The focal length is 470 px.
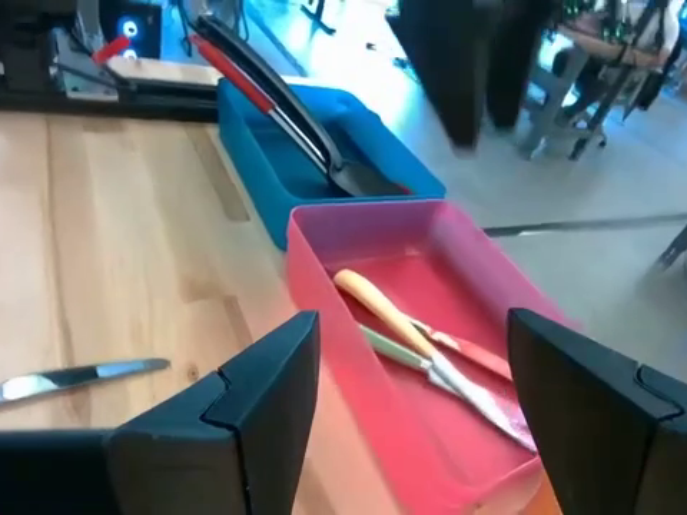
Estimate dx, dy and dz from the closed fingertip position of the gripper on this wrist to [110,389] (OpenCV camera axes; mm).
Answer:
(-164, 66, 195)

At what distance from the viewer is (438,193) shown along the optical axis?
1.628ft

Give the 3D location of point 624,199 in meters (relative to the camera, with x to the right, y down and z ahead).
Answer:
(2.019, -0.416, 3.167)

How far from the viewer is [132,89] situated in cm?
56.8

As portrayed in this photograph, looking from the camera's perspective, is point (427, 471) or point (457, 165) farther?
point (457, 165)

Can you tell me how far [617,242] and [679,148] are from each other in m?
2.544

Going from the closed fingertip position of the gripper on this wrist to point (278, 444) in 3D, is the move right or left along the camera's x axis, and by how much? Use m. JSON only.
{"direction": "left", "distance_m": 0.029}

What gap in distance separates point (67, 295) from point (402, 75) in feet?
13.199

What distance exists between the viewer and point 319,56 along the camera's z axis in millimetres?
3678

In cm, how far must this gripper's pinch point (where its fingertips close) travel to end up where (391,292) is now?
33.5

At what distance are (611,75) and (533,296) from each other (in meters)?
3.491

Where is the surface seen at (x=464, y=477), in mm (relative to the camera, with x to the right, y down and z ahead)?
(84, 151, 314)

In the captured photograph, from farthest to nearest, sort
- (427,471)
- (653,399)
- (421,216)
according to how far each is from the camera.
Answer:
(421,216) → (427,471) → (653,399)

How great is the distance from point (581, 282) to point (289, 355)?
2421 mm

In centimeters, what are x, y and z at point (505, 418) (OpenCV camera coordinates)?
(12.8, 12.7, 35.7)

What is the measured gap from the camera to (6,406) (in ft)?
0.918

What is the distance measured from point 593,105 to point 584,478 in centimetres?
388.1

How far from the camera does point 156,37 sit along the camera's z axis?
2.124 meters

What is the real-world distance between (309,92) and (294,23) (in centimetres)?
406.4

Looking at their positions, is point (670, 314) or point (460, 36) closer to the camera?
point (460, 36)

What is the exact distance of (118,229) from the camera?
1.357 feet

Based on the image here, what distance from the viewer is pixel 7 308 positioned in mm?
329

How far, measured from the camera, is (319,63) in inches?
140.17

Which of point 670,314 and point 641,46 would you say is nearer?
point 670,314

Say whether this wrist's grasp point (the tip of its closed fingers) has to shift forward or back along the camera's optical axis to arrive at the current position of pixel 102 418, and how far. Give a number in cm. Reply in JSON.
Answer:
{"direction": "forward", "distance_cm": 18.0}

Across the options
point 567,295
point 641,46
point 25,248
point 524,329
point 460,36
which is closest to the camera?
point 524,329

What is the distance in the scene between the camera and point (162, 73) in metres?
0.642
